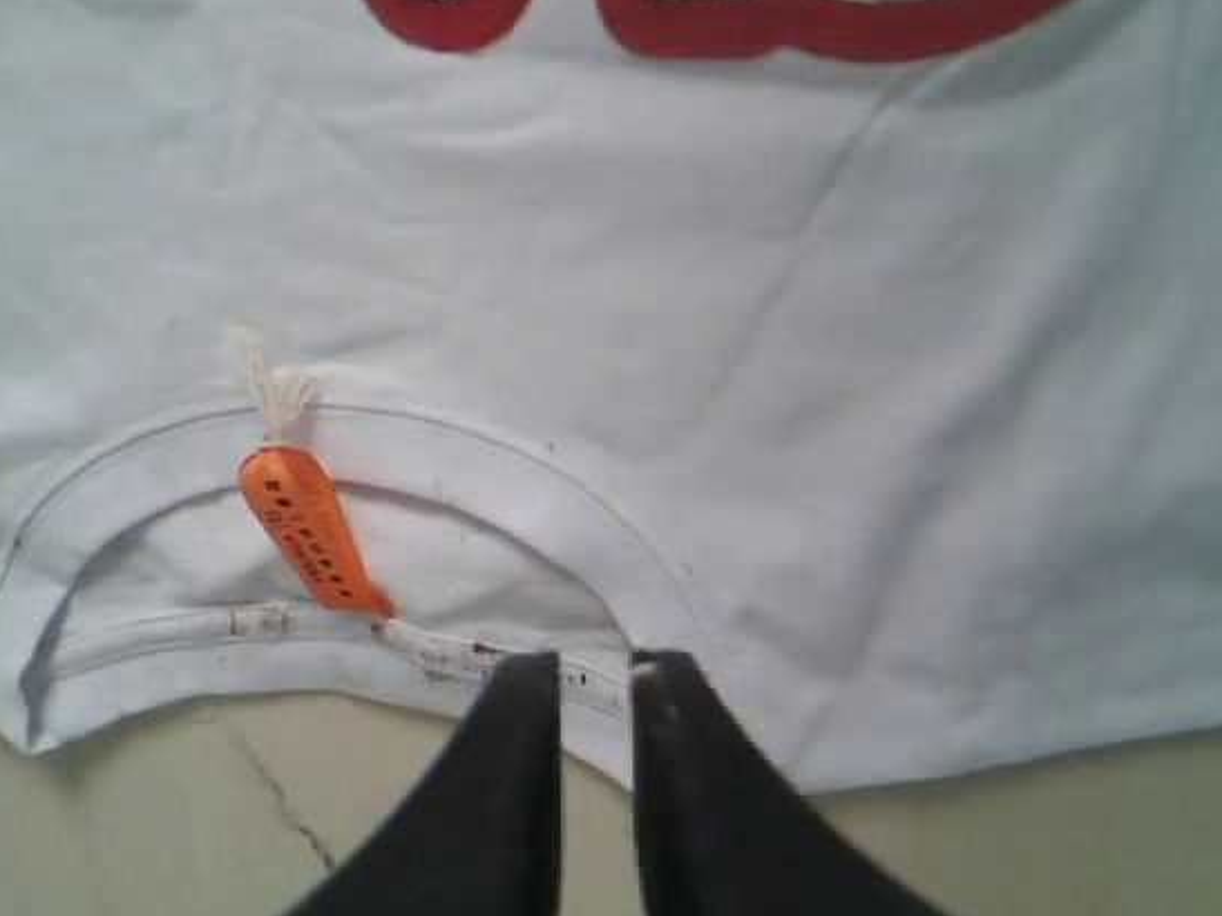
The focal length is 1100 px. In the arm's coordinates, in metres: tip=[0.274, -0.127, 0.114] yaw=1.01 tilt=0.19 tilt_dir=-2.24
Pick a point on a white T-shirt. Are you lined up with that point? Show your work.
White T-shirt: at (765, 358)
Spot straight below the gripper: (701, 402)
Gap right in the image: about 0.013 m
Gap up in the image: about 0.011 m
Image right, in the arm's axes = (cos(yaw), sin(yaw)) = (cos(1.01), sin(1.01)) = (0.532, 0.847)
Image up, in the arm's axes = (-sin(yaw), cos(yaw)) = (-0.847, 0.532)
Move = gap right * image right + gap up * image up = 0.013 * (0.532, 0.847) + 0.011 * (-0.847, 0.532) = (-0.002, 0.017) m
Target = tip + move = (0.274, -0.127) + (-0.002, 0.017) = (0.272, -0.110) m
Distance to move = sqrt((-0.002)^2 + 0.017^2) = 0.017 m
Lined up (within 0.02 m)? 0.017 < 0.02, so yes
